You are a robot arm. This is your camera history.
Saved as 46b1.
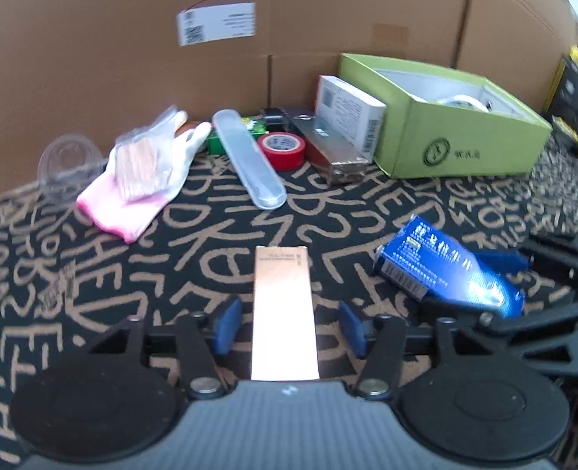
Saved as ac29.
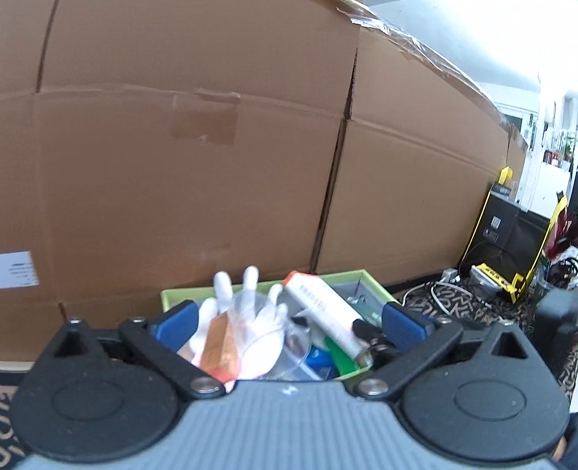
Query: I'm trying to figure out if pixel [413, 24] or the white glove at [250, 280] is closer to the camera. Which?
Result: white glove at [250, 280]
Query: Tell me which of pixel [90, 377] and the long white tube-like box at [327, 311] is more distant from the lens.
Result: long white tube-like box at [327, 311]
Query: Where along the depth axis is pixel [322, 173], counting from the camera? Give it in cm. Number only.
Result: 34.8
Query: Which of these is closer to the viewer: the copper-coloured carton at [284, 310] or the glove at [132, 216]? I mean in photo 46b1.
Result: copper-coloured carton
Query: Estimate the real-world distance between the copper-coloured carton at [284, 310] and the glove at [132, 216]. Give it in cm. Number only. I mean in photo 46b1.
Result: 14.7
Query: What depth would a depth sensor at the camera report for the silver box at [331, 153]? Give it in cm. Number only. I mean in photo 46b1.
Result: 24.8
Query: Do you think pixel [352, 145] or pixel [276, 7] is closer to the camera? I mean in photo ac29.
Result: pixel [276, 7]
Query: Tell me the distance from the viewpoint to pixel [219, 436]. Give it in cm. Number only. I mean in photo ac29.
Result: 4.4
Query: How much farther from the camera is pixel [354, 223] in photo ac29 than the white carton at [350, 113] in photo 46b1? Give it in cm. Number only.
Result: 14.2
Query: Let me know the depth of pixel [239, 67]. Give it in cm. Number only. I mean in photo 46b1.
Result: 27.8
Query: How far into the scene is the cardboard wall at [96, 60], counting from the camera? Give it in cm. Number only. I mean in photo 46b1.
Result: 20.0
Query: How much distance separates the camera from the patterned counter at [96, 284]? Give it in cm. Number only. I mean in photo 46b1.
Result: 16.2
